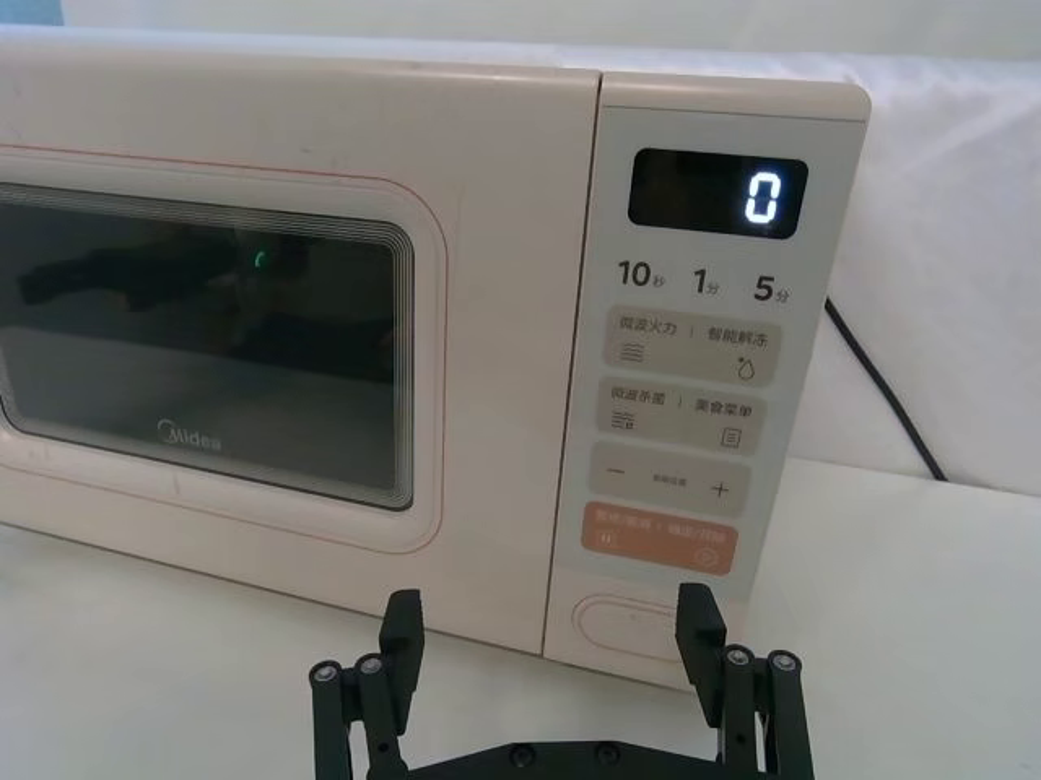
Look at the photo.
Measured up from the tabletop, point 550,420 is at 13.1 centimeters.
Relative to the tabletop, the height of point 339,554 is 4.4 centimeters.
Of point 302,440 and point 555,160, point 555,160 is higher.
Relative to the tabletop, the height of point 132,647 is 0.0 centimeters.
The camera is 23.3 centimeters above the tabletop.
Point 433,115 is 23.4 centimeters above the tabletop.
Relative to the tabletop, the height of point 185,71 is 24.4 centimeters.
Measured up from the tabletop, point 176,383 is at 11.6 centimeters.
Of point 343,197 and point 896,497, point 896,497 is lower.
